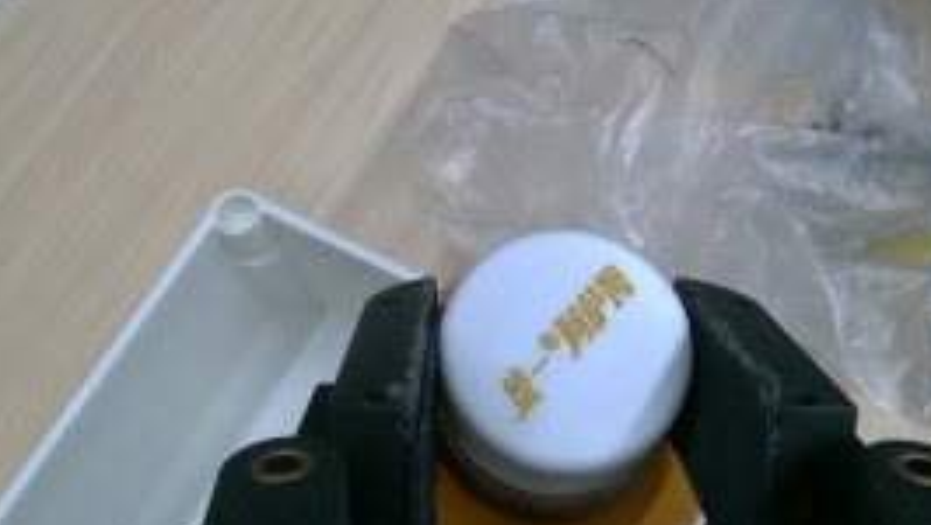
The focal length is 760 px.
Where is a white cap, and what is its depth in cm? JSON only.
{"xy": [565, 337], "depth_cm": 9.2}
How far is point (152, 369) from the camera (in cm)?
28.7
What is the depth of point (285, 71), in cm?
40.6
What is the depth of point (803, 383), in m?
0.077
